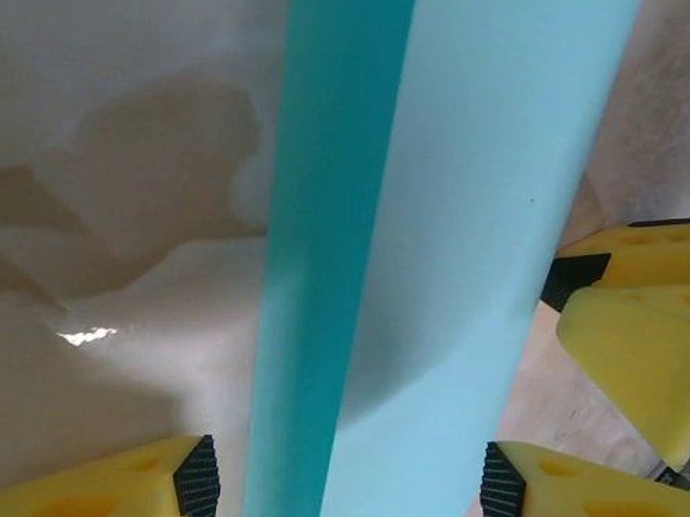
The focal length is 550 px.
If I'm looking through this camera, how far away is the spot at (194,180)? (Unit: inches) 3.1
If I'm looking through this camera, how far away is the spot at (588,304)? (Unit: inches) 5.1
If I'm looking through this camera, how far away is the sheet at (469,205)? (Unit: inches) 3.9
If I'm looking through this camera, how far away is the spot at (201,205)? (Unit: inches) 3.2
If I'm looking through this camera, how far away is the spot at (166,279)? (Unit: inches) 3.2
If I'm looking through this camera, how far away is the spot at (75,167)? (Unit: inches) 2.7
